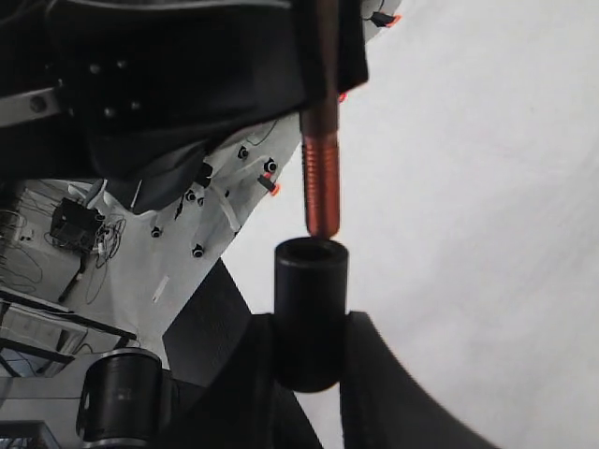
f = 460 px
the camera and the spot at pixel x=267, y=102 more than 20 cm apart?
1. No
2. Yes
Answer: 1
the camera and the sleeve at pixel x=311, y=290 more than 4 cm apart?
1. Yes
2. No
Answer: 1
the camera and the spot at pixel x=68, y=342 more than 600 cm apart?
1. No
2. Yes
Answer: 1
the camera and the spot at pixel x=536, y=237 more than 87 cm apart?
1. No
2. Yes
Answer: 1
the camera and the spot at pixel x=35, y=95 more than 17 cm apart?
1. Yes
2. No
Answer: 2
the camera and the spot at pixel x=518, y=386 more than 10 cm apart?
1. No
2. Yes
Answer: 2
